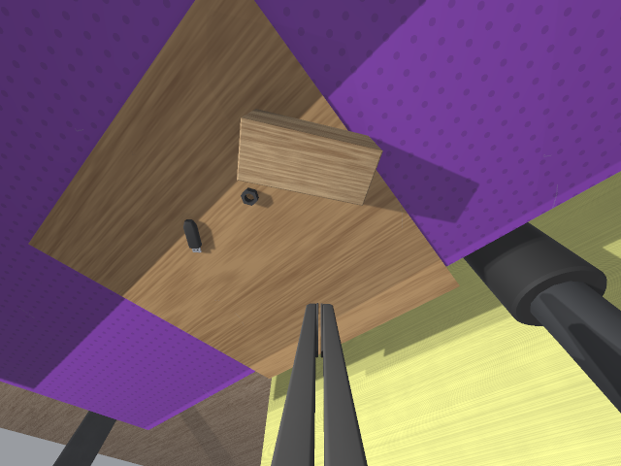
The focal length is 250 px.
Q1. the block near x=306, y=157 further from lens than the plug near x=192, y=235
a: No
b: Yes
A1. a

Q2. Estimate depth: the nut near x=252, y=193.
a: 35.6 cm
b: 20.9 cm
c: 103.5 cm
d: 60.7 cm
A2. b

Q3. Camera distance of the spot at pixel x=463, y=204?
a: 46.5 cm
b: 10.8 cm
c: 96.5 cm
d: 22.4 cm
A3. d

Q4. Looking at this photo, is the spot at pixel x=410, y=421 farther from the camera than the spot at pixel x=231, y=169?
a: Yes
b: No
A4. a

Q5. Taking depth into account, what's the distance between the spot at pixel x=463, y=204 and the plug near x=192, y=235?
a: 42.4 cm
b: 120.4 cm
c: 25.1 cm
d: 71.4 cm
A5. c

